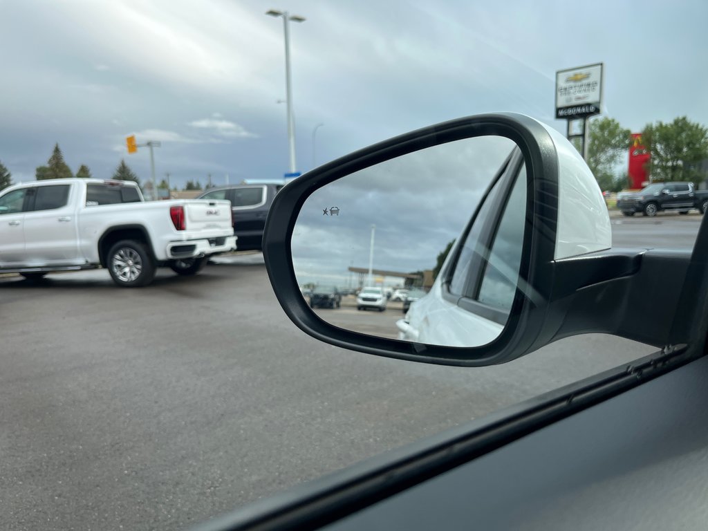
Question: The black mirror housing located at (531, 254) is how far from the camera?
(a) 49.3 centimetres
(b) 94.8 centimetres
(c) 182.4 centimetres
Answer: a

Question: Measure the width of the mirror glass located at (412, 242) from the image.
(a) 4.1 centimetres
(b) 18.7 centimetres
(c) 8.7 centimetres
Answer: b

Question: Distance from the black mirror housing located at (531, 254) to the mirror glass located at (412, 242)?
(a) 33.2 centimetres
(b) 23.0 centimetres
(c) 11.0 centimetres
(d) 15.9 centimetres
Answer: d

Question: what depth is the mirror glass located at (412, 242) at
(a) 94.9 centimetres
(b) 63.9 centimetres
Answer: b

